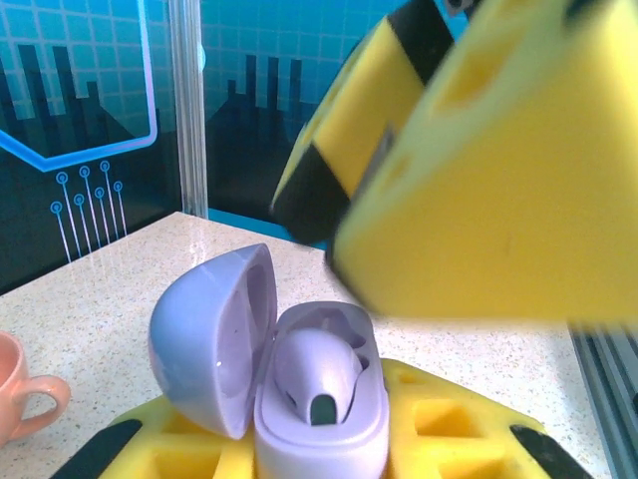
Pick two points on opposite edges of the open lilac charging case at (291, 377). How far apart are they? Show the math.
Actual span ~ 4.1 cm
Endpoints: (174, 281), (387, 456)
Span in the image = sqrt((387 - 174)**2 + (456 - 281)**2) = 276 px
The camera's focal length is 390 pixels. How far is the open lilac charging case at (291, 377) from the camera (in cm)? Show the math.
Depth = focal length * actual span / span in the image = 390 * 4.1 / 276 = 5.8 cm
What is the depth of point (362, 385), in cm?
6.1
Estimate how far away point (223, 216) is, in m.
0.81
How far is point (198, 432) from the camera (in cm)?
6.0
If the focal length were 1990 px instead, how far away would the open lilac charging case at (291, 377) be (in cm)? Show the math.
Depth = focal length * actual span / span in the image = 1990 * 4.1 / 276 = 29.6 cm
